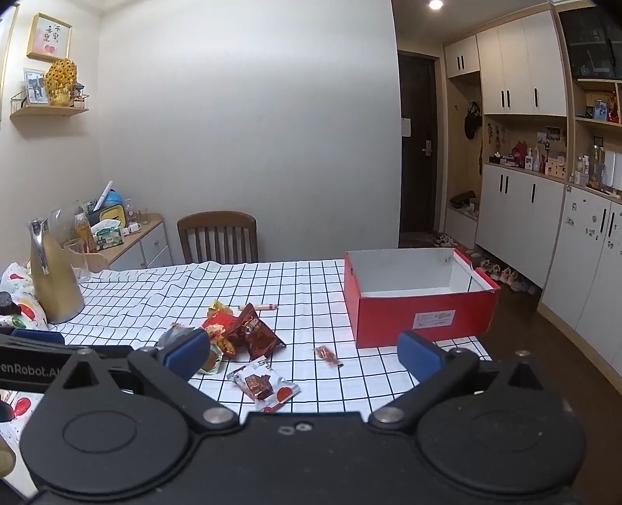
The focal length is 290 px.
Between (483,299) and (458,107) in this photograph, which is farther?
(458,107)

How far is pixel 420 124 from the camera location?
111.21 inches

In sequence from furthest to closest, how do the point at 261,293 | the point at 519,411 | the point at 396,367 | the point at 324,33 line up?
1. the point at 324,33
2. the point at 261,293
3. the point at 396,367
4. the point at 519,411

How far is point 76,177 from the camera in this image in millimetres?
1040

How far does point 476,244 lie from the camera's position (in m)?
2.53

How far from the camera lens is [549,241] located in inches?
60.01

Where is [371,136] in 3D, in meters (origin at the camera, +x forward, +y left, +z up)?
(1.374, -0.342, 0.667)

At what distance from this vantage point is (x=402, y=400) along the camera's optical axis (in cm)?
6.3

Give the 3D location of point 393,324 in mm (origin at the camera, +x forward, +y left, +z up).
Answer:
(484, -154, -105)

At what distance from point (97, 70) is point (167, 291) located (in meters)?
1.48

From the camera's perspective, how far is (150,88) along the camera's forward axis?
45.70 inches

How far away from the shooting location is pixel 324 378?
17.58 inches

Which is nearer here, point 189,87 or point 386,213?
point 189,87

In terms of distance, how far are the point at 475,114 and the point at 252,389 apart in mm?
3407

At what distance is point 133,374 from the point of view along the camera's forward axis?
0.07 metres

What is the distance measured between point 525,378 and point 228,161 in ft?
4.89

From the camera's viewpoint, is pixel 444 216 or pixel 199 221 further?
pixel 444 216

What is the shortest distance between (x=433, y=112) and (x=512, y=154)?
112.2cm

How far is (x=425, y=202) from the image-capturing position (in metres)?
3.18

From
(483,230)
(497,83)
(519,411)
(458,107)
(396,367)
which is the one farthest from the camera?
(458,107)

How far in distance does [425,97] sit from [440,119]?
0.31 metres

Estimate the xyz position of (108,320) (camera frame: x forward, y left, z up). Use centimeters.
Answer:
(60.1, 50.0, -14.1)

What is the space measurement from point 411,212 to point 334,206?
2047 millimetres
